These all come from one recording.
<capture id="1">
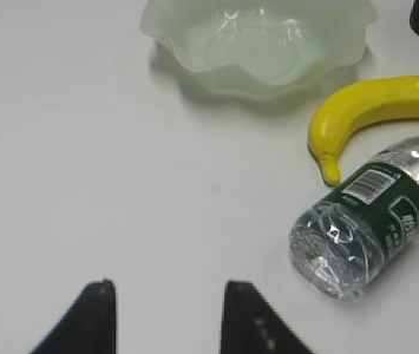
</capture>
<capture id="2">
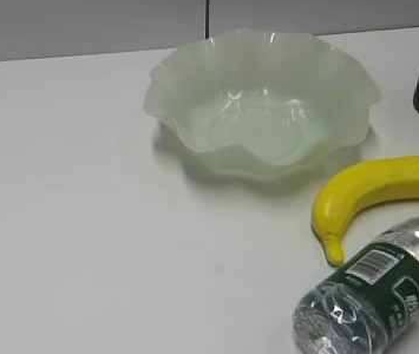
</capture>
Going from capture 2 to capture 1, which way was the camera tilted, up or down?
down
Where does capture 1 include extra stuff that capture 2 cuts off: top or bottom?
bottom
